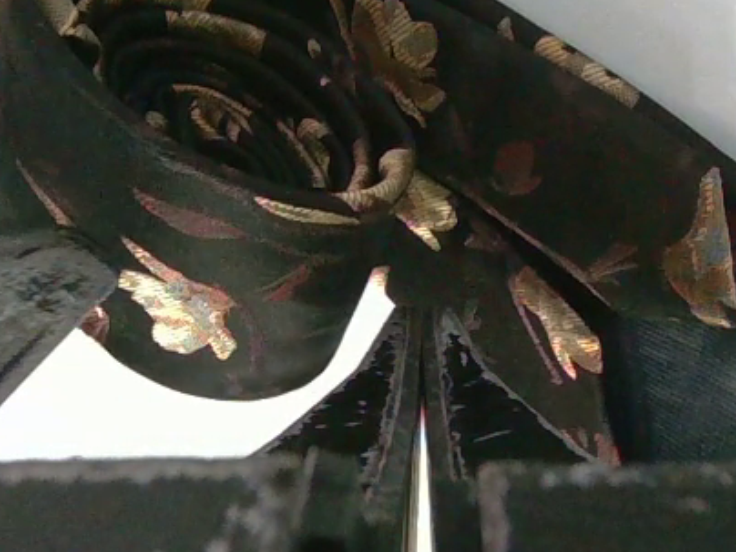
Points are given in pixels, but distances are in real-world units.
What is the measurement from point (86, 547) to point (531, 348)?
128 mm

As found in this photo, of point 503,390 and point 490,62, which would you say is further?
point 490,62

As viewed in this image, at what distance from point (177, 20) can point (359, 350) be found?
9.4cm

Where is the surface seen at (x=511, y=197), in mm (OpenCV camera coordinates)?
(26, -14, 140)

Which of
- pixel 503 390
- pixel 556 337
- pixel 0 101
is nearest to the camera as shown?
pixel 503 390

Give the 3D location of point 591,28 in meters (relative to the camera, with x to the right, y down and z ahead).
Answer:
(0.038, -0.042, 0.129)

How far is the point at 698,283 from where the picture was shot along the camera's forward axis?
120 mm

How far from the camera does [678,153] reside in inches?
4.62

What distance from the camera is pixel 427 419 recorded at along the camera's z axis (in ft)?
0.305

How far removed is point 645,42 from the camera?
0.124 metres

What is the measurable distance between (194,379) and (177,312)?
0.063 feet

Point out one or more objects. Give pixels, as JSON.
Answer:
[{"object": "tie", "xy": [248, 119]}]

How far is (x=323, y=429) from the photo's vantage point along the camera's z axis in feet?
0.293

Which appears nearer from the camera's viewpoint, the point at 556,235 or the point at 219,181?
the point at 219,181

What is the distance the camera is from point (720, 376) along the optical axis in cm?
13.7

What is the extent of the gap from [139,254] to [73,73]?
2.9 cm

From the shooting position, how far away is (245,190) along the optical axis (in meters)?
0.113

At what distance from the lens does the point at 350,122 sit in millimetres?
146
